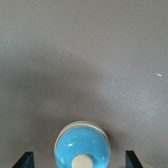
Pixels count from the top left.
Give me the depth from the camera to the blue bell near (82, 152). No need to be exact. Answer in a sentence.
The blue bell near (82, 152) sits about 15 cm away.
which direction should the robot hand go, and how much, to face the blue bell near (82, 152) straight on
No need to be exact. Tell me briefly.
Approximately 0 cm right and 1 cm up.
